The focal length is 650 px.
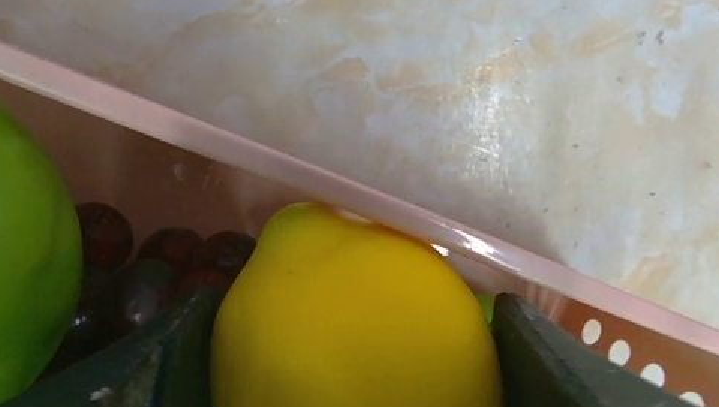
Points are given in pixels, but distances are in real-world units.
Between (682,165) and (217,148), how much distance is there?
0.179 meters

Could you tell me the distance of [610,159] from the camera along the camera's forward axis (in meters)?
0.226

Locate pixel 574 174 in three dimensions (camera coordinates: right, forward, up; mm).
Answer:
(75, 225, 10)

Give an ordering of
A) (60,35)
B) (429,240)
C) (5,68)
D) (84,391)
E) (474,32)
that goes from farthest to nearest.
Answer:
(474,32) → (60,35) → (429,240) → (5,68) → (84,391)

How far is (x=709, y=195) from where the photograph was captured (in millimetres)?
236

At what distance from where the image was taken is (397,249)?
0.126m

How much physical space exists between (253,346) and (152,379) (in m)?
0.023

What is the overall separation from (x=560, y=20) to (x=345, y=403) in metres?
0.154

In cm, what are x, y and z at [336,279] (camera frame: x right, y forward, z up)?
(-0.4, 11.9, -1.4)

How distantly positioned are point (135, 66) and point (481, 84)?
10.8cm

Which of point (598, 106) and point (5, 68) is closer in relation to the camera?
point (5, 68)

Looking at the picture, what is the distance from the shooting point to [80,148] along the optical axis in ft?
0.641

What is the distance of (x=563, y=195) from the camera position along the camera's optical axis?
0.227m

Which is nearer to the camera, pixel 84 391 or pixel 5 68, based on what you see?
pixel 84 391

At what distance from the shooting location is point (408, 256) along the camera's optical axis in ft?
0.410

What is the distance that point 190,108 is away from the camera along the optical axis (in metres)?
0.199

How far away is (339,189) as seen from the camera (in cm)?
12.8

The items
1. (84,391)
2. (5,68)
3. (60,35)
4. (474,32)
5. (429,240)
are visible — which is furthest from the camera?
(474,32)

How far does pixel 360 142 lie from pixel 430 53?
1.42 inches

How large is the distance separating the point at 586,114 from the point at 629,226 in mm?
46

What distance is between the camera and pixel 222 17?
194mm

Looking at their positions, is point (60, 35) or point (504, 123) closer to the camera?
point (60, 35)

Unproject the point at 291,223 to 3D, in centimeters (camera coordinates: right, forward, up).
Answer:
(-1.4, 13.0, -0.4)
